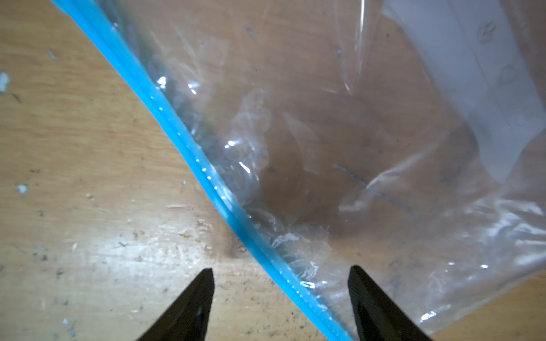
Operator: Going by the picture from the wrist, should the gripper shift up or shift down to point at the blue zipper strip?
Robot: Up.
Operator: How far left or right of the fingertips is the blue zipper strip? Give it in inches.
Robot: Left: 3.1 inches.
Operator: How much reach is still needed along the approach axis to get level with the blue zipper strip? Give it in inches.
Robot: Approximately 1.3 inches.
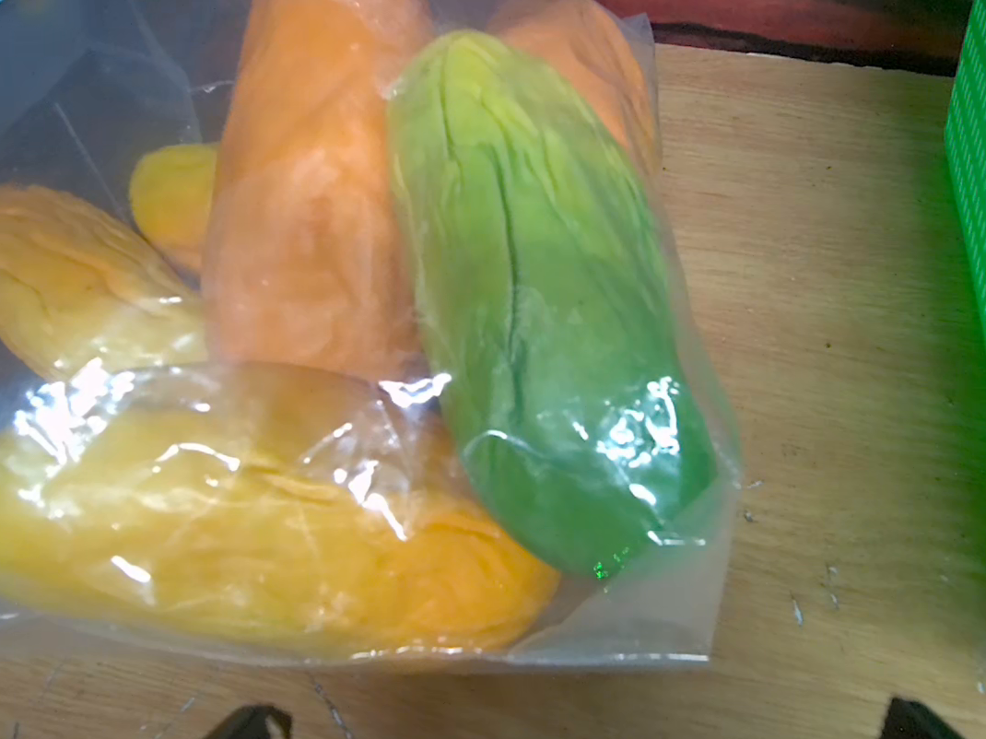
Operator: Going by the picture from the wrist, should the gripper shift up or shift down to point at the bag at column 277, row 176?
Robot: Up.
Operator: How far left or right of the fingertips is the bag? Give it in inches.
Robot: Left: 2.4 inches.
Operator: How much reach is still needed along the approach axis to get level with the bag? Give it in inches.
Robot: Approximately 2.8 inches.
